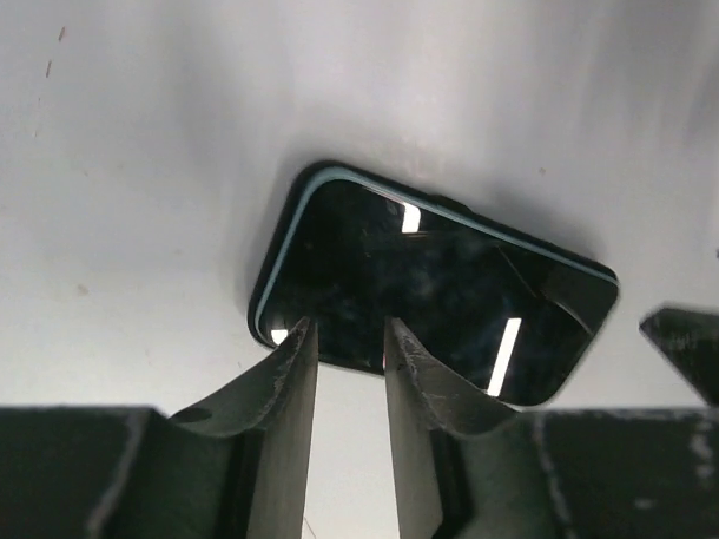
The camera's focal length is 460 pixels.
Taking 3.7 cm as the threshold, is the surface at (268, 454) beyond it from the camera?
Yep

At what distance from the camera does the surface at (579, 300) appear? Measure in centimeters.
19.6 cm, roughly.

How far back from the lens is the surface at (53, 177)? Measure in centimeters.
Its depth is about 14.7 cm.

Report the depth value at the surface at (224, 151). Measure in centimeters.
The camera is 15.6 cm from the surface at (224, 151).

